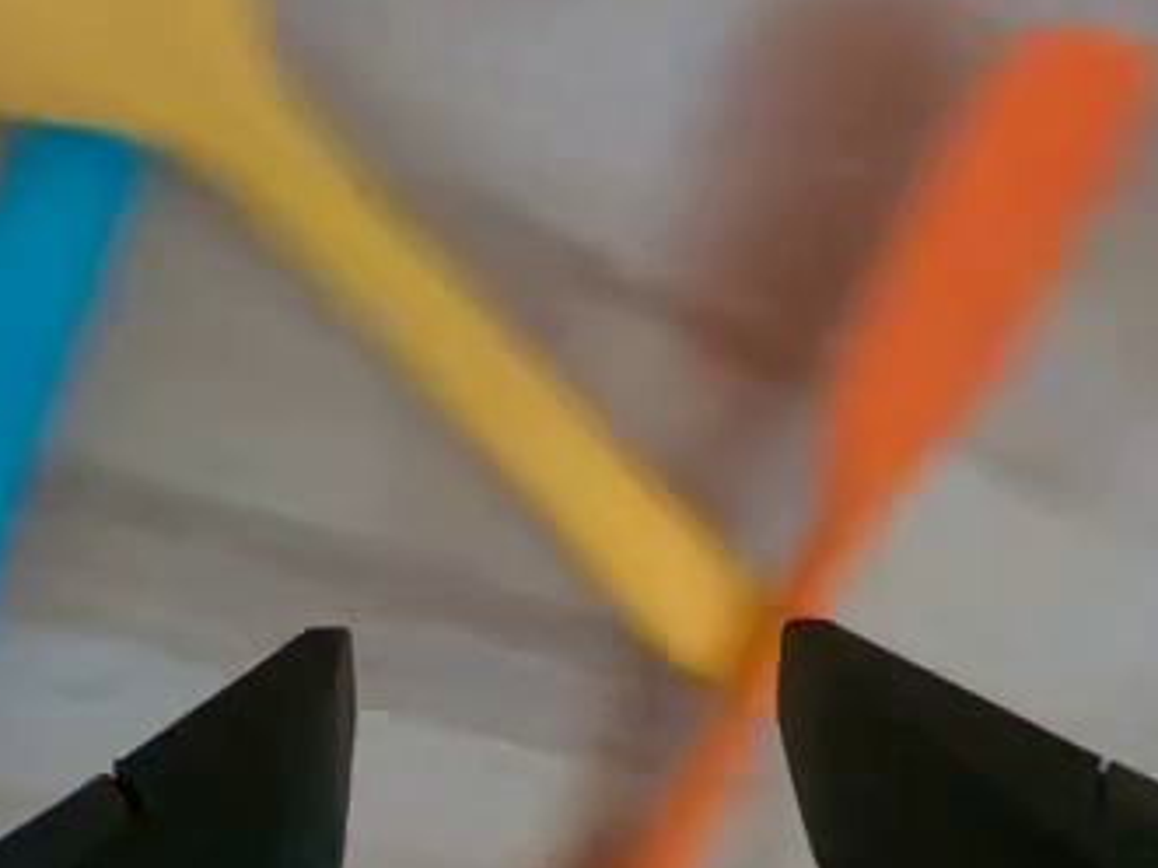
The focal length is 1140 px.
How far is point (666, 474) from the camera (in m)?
0.172
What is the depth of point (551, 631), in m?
0.176
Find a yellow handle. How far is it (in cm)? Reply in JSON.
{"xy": [673, 579], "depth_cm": 17.0}
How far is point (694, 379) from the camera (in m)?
0.165
